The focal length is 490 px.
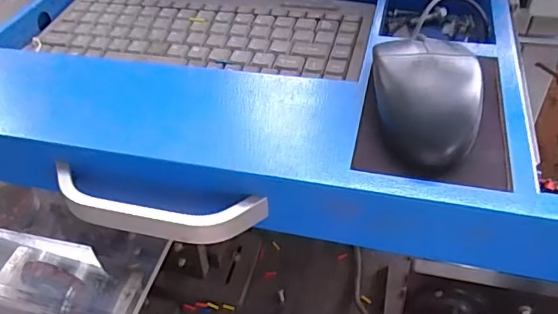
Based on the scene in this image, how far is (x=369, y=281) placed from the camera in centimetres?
64.0

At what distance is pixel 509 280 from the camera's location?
49.2cm

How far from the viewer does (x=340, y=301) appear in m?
0.62

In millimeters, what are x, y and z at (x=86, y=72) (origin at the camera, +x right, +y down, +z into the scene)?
(-144, -63, 360)

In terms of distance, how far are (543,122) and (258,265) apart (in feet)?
3.30

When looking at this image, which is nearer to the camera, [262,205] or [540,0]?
[262,205]

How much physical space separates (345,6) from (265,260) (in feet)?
1.18

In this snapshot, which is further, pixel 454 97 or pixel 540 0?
pixel 540 0

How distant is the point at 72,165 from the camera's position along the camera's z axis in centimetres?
30.8

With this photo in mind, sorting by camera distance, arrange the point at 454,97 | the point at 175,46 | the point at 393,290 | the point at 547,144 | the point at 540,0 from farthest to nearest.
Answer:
the point at 547,144
the point at 393,290
the point at 540,0
the point at 175,46
the point at 454,97

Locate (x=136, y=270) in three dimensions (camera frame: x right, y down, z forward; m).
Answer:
(-0.174, 0.139, 0.598)

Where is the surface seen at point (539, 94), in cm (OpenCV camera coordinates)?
(29.9, -7.2, 58.7)

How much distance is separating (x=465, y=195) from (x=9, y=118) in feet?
0.92

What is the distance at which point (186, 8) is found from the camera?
0.46m

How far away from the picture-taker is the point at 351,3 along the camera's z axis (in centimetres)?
44.6

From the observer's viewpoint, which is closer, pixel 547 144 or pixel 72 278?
pixel 72 278

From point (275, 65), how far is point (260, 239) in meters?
0.36

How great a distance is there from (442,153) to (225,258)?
43.4 cm

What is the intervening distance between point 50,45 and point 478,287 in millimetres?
462

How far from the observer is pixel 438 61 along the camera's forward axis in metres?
0.29

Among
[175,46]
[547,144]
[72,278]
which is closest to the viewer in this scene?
[175,46]

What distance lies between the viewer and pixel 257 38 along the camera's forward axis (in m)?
0.42

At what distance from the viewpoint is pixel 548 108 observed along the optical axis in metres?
1.30
